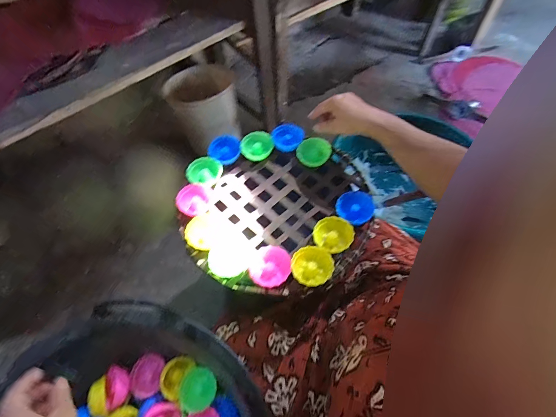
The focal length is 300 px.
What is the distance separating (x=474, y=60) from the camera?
1.225m

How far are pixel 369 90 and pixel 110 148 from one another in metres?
1.072

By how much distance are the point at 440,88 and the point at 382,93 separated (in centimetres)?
23.4

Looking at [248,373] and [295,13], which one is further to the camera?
[295,13]

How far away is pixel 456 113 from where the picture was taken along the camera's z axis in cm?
108.4

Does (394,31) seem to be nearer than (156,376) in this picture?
No

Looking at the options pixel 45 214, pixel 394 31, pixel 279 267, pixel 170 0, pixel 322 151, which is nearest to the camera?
pixel 279 267

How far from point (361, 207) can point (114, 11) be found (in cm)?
72.9

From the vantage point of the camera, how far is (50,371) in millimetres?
462

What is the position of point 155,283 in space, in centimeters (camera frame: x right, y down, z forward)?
(-32.8, 20.2, 80.4)

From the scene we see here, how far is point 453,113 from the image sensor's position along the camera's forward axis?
1.087 m

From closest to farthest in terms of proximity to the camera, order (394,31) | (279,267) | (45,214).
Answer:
(279,267) → (45,214) → (394,31)

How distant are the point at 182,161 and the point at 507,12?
136.1 cm

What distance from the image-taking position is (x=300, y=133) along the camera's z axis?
1.993 feet

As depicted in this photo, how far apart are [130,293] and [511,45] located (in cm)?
167.7

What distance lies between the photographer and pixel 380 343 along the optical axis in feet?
1.036

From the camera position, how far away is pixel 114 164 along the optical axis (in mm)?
1016

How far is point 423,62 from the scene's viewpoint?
125.2 centimetres

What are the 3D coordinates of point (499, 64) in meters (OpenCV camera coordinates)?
(0.889, -0.576, 1.205)

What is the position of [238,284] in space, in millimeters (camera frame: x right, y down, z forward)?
(-59, 114, 453)

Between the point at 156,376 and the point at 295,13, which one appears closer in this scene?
the point at 156,376

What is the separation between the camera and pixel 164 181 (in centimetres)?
109.3

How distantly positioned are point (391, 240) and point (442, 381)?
1.398ft
